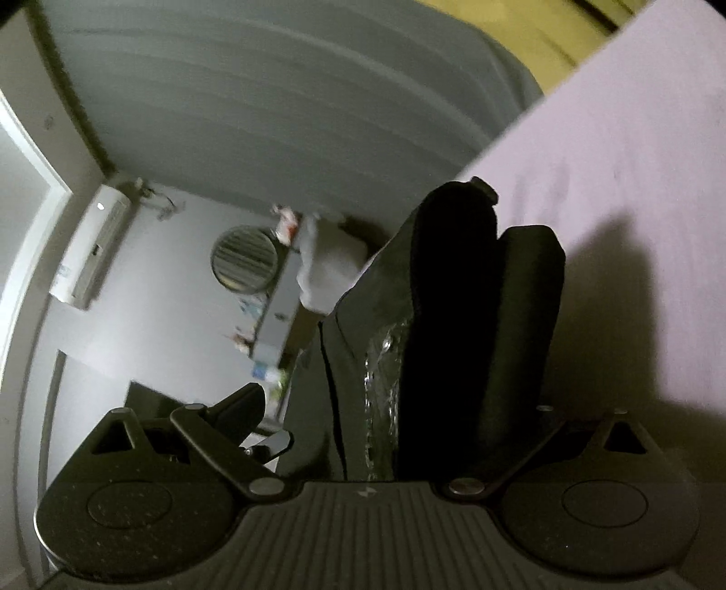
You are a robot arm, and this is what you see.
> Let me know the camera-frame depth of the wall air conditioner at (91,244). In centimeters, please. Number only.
167.3
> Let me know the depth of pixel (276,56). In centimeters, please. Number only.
81.8
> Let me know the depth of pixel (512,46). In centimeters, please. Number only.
55.6
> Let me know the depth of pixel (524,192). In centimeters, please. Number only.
26.3
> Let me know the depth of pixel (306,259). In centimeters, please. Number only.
160.1
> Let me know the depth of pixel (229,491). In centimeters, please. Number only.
5.4
